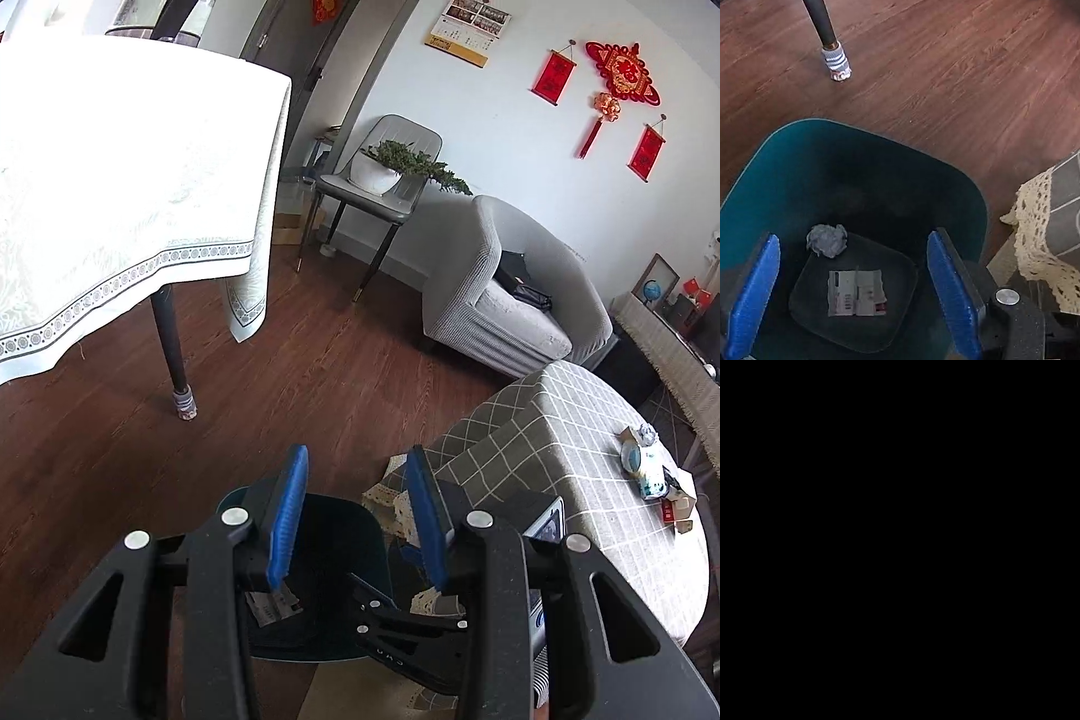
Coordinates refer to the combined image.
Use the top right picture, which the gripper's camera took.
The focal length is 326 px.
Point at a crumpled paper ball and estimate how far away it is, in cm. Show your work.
Position in the image: (827, 240)
Edge pixels: (806, 241), (847, 241)
Size in pixels = 847 - 806 = 41 px
True size ≈ 6.2 cm
Distance = focal length × true size / size in pixels = 326 × 6.2 / 41 = 49.3 cm
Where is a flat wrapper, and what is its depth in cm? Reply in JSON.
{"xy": [855, 294], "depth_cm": 46.5}
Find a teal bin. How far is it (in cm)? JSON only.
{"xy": [726, 211], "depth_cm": 27.4}
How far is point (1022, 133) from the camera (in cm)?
62.6
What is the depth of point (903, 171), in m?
0.323
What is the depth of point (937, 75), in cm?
71.8
